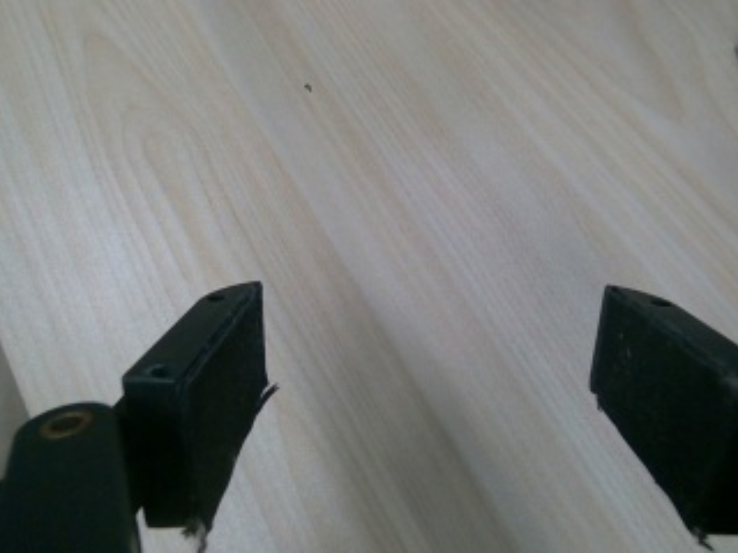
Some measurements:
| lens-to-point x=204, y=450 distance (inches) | 3 |
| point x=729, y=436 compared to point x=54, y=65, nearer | point x=729, y=436 |
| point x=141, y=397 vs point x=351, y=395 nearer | point x=141, y=397 |
